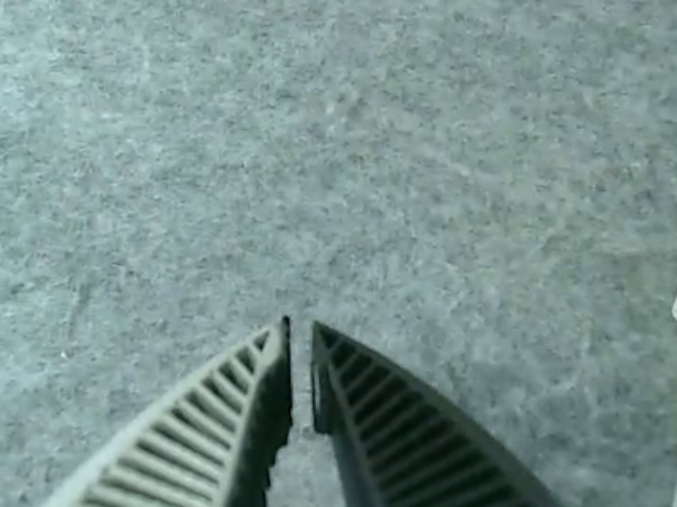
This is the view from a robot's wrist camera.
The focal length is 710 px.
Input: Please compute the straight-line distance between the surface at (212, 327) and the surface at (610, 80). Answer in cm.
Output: Roughly 14.8 centimetres.
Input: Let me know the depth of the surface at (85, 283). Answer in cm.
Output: Roughly 20.0 centimetres.
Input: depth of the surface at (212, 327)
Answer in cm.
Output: Roughly 19.4 centimetres.
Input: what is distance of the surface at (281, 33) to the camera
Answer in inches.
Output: Roughly 9.3 inches.
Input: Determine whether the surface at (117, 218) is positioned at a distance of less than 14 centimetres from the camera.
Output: No.
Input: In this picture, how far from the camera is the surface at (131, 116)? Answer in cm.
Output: Roughly 22.2 centimetres.
